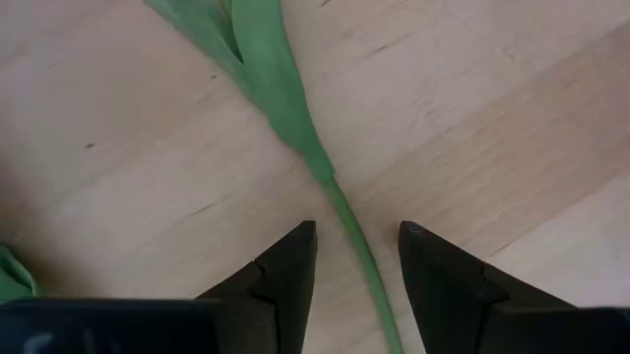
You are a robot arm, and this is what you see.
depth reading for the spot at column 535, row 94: 4.4 inches.
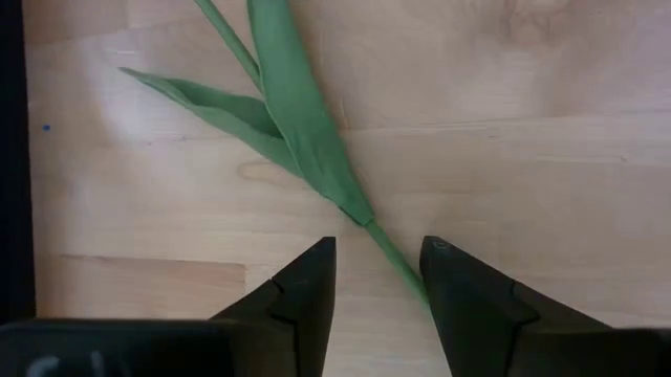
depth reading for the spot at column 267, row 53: 4.4 inches.
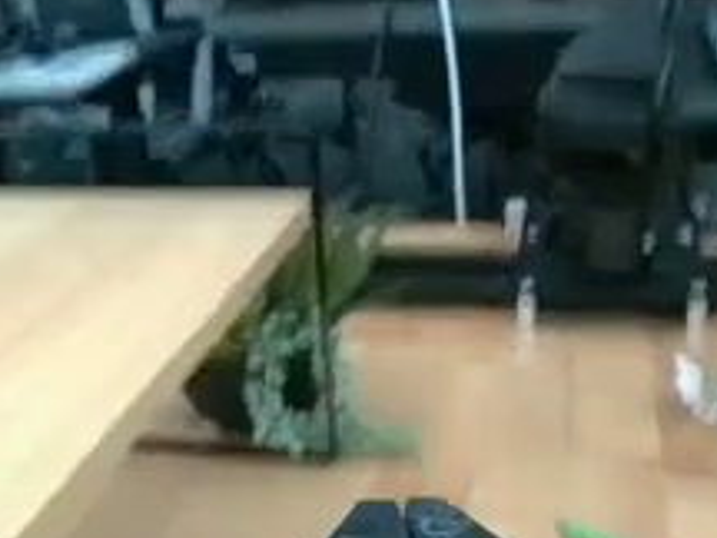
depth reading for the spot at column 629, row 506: 20.4 inches.
